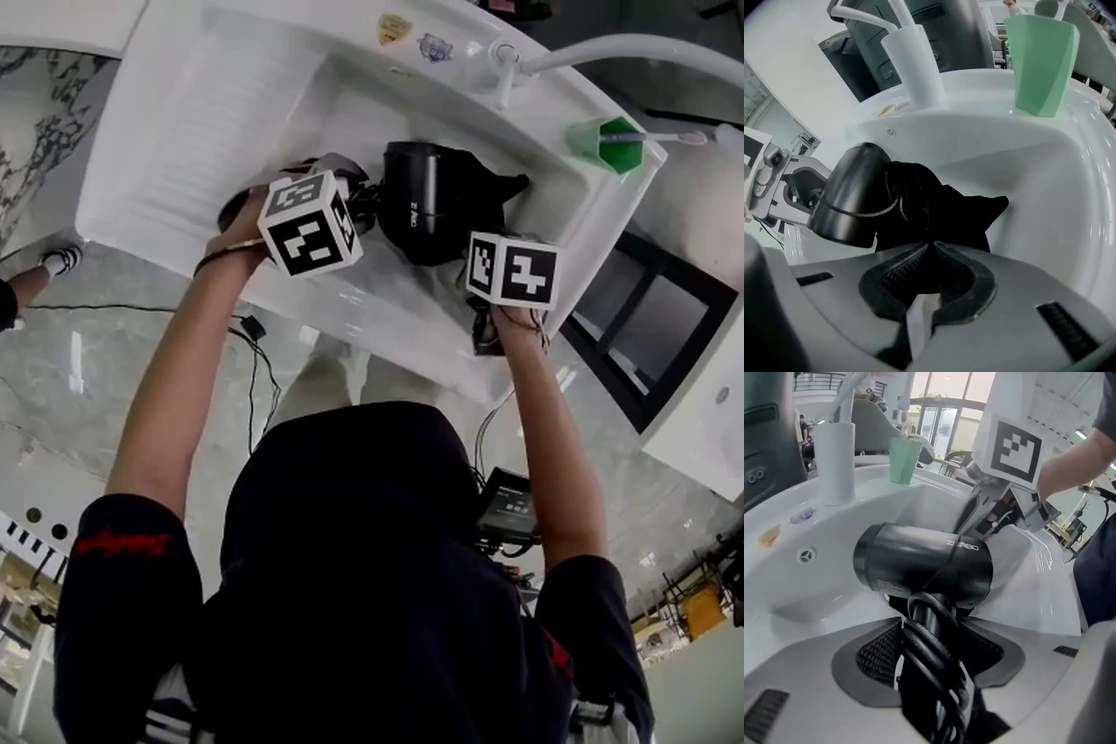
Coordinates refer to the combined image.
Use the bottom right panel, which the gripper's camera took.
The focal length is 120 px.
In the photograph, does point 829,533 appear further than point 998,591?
No

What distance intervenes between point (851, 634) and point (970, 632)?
0.088m

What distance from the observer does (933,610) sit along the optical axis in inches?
3.86

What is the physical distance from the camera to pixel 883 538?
10.3 centimetres

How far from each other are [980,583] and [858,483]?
0.272 m

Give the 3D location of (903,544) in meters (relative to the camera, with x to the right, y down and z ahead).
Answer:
(-0.023, -0.012, 0.103)

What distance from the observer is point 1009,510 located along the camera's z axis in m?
0.137

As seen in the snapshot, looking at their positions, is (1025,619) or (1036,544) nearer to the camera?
(1025,619)

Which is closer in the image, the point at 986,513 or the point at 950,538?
the point at 950,538

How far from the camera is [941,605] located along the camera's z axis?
0.099m

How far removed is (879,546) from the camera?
0.332 feet

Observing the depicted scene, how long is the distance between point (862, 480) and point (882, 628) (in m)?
0.267

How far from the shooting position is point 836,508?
0.137 m

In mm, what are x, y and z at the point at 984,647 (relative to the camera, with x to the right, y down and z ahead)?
(39, 63, 69)

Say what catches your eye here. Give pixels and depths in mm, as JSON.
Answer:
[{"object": "barrel", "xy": [923, 566], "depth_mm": 102}]

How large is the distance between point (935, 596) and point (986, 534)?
0.398ft

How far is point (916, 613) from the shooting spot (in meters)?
0.101

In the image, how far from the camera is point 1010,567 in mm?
248
